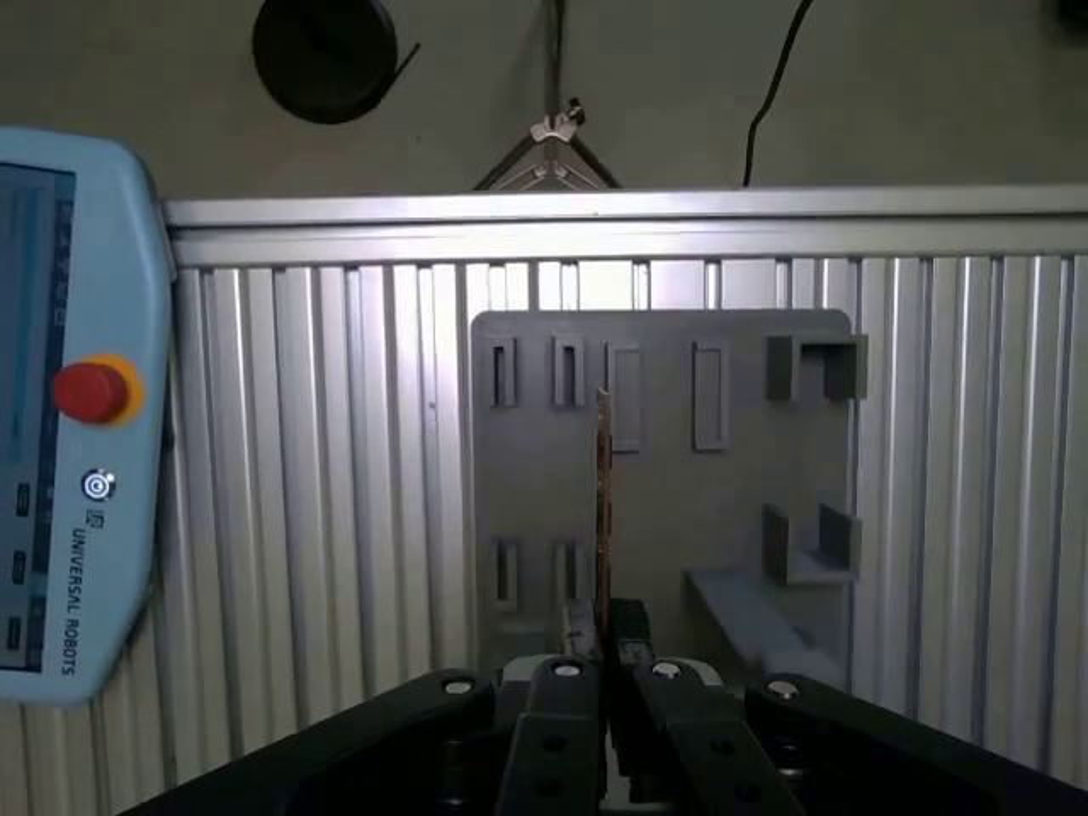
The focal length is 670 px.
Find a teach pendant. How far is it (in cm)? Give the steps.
Pixel: (77, 427)
Edges: (86, 138), (86, 699)
Apparent size = 699 − 138 = 561 px
True size ≈ 28.8 cm
Distance = focal length × true size ÷ apparent size = 670 × 28.8 ÷ 561 = 34.4 cm
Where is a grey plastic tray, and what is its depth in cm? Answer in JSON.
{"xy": [714, 493], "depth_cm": 37.0}
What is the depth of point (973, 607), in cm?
38.6
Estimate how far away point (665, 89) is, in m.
1.162
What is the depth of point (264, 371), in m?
0.369
